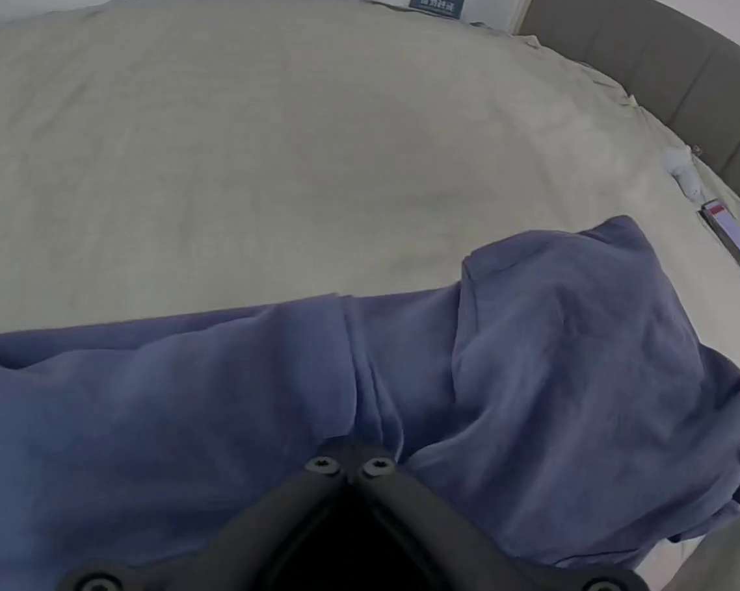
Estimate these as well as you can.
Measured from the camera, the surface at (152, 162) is 19.1 centimetres away.
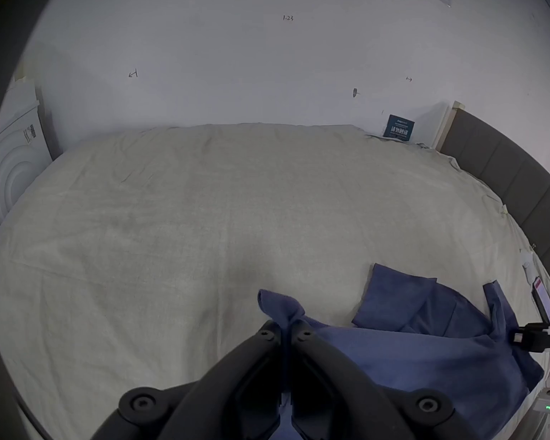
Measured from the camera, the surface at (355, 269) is 28.2 centimetres away.
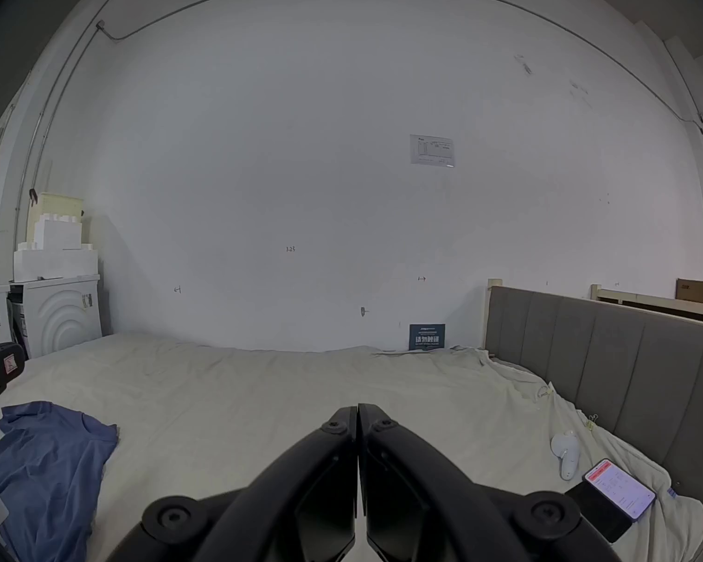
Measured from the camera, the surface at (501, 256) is 118.7 centimetres away.
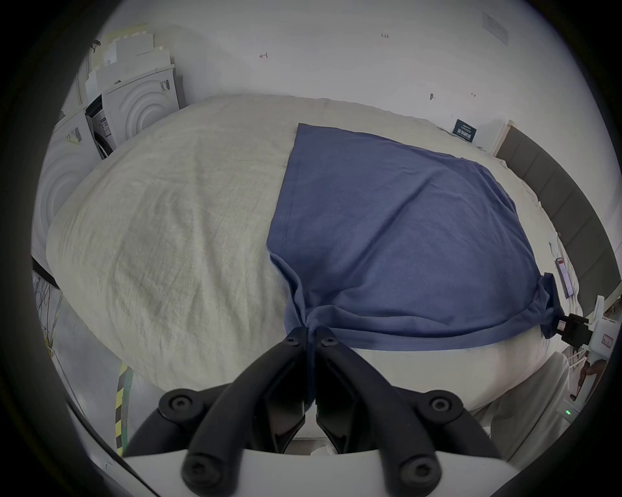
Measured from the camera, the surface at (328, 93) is 79.4 centimetres away.
